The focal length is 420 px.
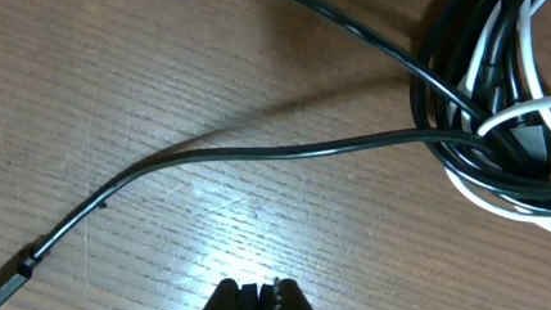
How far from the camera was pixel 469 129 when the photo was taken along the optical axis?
145 millimetres

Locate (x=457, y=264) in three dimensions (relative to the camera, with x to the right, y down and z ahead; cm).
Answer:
(7.6, 4.6, 17.7)

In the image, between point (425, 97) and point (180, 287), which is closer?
point (425, 97)

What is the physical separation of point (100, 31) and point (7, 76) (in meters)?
0.042

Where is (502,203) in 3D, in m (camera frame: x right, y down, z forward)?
(0.090, 0.019, 0.168)

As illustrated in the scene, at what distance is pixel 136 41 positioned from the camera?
0.151m

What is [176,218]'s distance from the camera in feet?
0.567

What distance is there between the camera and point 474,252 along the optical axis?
0.176 m

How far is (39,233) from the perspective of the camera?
17.6cm

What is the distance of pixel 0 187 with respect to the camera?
0.554 ft

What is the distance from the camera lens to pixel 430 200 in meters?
0.169

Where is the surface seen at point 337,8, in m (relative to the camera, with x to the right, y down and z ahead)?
(0.021, -0.051, 0.147)

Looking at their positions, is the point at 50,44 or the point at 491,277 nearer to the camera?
the point at 50,44

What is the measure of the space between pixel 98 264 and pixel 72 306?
0.027 metres

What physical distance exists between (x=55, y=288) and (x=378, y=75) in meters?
0.166

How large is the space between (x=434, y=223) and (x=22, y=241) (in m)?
0.176

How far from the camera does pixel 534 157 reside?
0.491 feet

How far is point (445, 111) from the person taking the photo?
0.146m

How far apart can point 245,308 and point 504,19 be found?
0.385ft

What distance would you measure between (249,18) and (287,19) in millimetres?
13

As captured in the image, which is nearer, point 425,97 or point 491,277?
point 425,97
